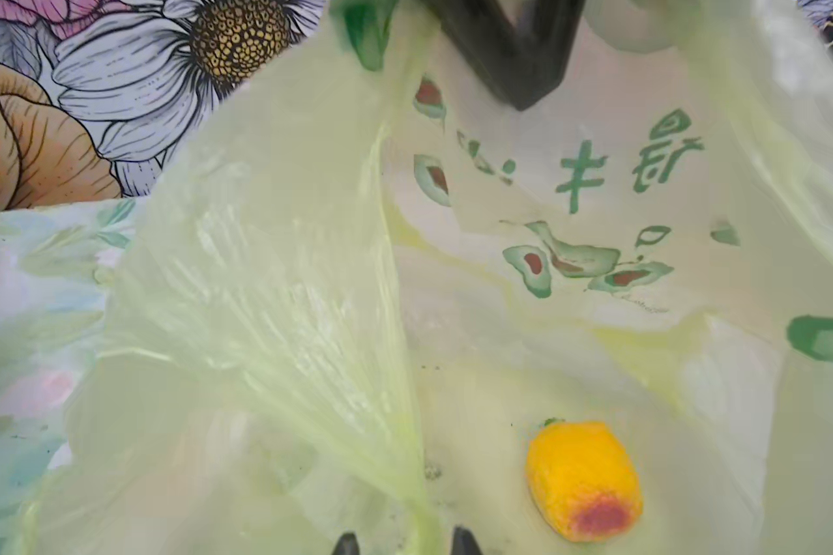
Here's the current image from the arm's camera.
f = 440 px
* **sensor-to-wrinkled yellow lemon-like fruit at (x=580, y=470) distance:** 24.6cm.
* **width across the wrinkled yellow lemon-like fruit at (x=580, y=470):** 5.9cm.
